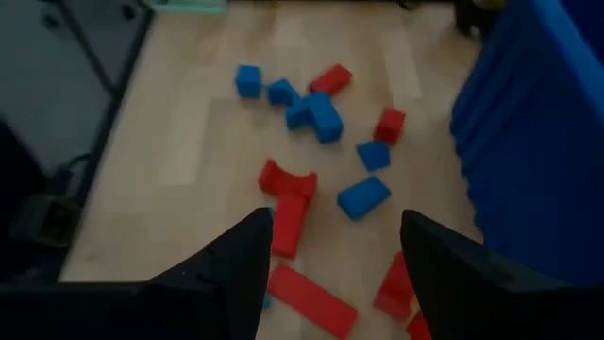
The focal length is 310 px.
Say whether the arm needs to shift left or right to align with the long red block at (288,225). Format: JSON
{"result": "left"}
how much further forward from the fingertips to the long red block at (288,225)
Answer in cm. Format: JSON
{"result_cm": 17.5}
